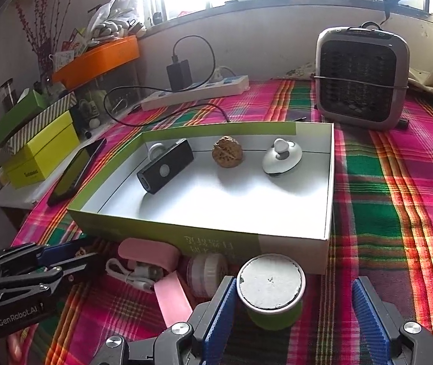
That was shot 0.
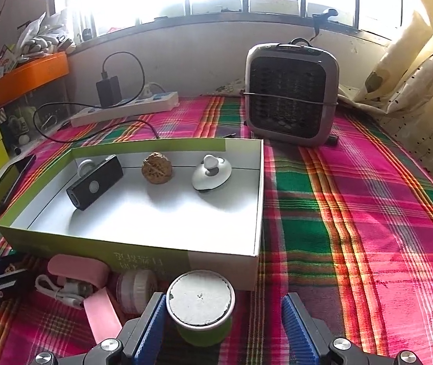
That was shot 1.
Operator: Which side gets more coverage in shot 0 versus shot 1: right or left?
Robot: Left
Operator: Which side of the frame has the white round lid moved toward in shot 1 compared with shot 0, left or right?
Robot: Left
